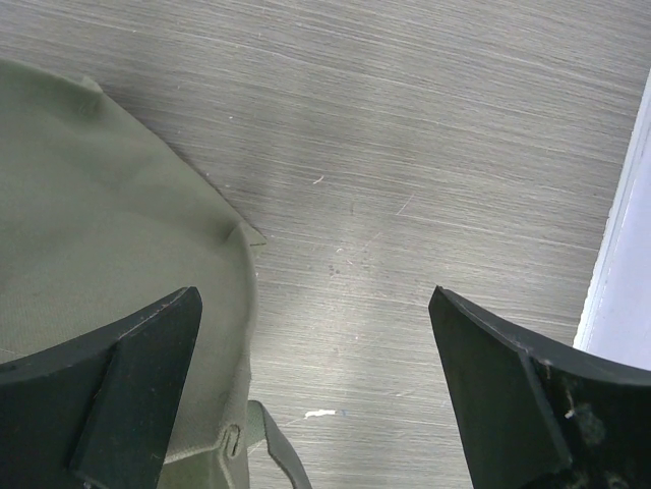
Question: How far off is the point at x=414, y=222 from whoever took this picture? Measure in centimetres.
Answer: ~41.5 centimetres

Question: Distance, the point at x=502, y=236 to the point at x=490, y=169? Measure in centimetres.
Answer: ~7.3 centimetres

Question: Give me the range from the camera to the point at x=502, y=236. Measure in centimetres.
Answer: ~42.9 centimetres

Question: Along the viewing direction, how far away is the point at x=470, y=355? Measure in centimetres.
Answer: ~11.1 centimetres

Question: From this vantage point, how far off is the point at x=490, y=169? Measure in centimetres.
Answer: ~41.7 centimetres

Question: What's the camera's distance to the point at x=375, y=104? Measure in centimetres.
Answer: ~39.2 centimetres

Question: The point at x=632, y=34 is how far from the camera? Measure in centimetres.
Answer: ~41.6 centimetres

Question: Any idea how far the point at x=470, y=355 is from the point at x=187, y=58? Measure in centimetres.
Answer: ~36.5 centimetres

